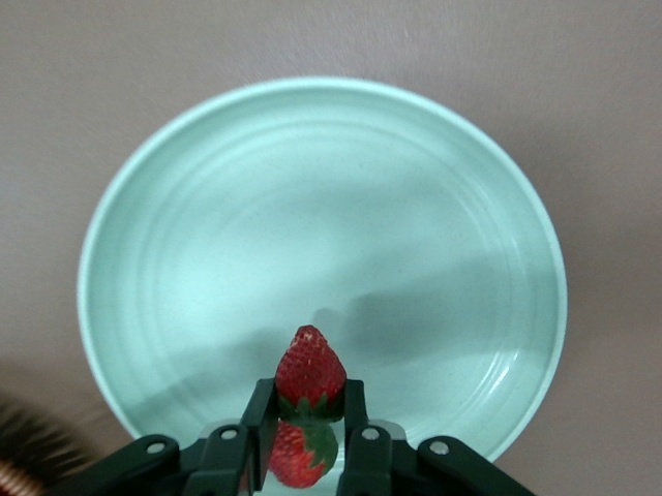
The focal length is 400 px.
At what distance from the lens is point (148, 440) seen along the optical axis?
4.30 inches

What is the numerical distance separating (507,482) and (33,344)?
0.709 ft

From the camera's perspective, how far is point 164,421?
0.18m

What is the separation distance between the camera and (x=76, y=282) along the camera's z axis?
0.19 m

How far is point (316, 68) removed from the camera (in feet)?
0.52

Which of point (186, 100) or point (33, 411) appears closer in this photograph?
point (186, 100)

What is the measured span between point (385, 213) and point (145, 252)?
0.10 m

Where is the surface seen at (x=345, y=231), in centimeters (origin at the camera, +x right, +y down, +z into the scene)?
(0.5, -0.9, 17.2)

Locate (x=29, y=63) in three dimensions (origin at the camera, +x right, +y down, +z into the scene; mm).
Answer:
(-124, -77, 162)

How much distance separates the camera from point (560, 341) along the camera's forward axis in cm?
16.1

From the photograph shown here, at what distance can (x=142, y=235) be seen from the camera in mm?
167

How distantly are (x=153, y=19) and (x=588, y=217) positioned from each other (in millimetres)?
198

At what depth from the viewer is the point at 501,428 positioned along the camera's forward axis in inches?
6.97

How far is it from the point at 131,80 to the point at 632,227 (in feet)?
0.73

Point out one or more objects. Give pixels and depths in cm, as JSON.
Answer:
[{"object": "strawberry", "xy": [309, 374], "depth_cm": 14.7}, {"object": "pale green plate", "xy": [208, 208], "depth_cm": 17.0}]

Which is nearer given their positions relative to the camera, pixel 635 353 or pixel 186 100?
pixel 186 100

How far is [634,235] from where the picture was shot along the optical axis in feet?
0.57
